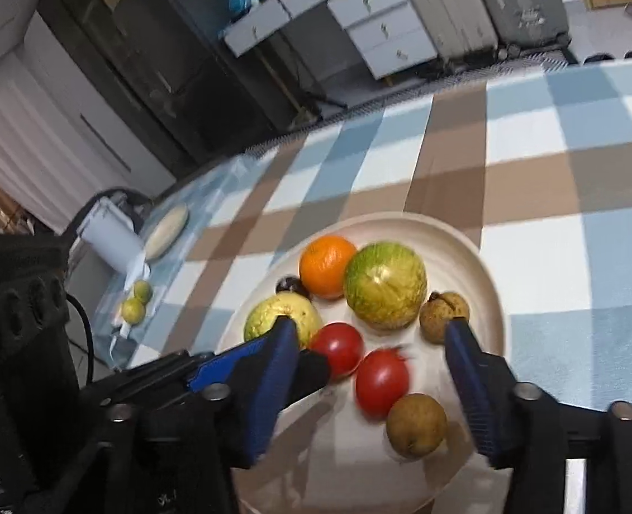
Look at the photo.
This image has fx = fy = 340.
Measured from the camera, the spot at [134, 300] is 27.4 inches away.
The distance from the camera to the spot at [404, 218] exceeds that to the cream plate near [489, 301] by 2.4 inches.
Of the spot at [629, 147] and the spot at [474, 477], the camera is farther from the spot at [629, 147].
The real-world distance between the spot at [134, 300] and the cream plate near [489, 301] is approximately 29.2 inches.
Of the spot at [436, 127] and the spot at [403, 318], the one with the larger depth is the spot at [436, 127].
